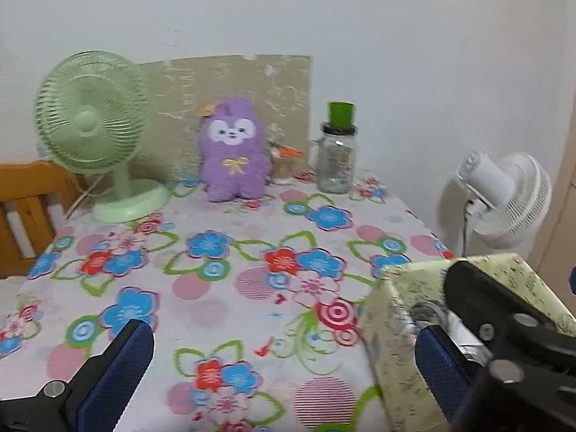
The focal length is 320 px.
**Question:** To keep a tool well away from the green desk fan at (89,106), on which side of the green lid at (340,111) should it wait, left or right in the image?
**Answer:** right

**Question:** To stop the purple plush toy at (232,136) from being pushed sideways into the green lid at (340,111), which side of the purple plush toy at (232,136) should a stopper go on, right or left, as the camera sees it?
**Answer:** right

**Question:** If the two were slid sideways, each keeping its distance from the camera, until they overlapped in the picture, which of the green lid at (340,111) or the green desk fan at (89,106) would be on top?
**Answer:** the green desk fan

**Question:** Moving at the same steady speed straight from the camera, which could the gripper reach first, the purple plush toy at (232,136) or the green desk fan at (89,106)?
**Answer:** the green desk fan

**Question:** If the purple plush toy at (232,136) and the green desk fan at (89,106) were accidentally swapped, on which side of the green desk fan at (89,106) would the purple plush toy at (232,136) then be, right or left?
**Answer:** left

